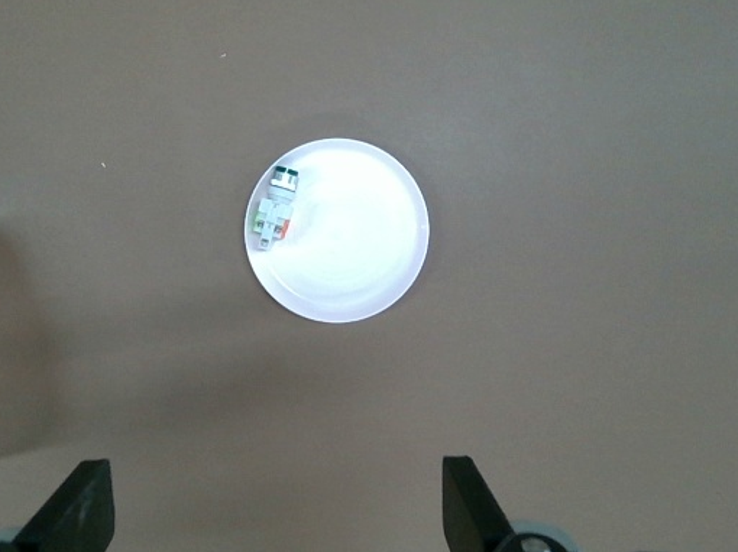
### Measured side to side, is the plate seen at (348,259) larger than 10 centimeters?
yes

